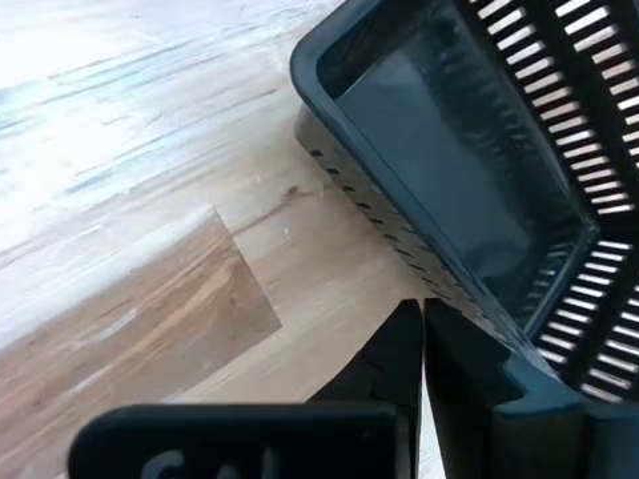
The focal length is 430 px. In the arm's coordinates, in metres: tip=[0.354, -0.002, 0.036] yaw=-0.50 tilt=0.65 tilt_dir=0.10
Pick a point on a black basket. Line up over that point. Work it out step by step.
Black basket: pixel (497, 125)
Going straight down, the gripper lands at: (344, 300)
Gap right in the picture ≈ 0.066 m
Gap up in the picture ≈ 0.067 m
Picture right, in the arm's axes = (cos(yaw), sin(yaw)) = (cos(-0.50), sin(-0.50)) = (0.878, -0.479)
Picture up, in the arm's axes = (-sin(yaw), cos(yaw)) = (0.479, 0.878)
Move = gap right * picture right + gap up * picture up = 0.066 * (0.878, -0.479) + 0.067 * (0.479, 0.878) = (0.090, 0.027) m
Goal = tip + move = (0.354, -0.002) + (0.090, 0.027) = (0.444, 0.025) m
Distance to move = sqrt(0.090^2 + 0.027^2) = 0.094 m
Lined up before the move (within 0.02 m)? 0.094 >= 0.02, so no
